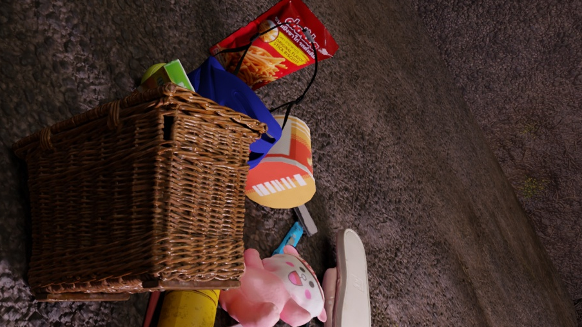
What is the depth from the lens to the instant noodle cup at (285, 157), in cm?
101.6
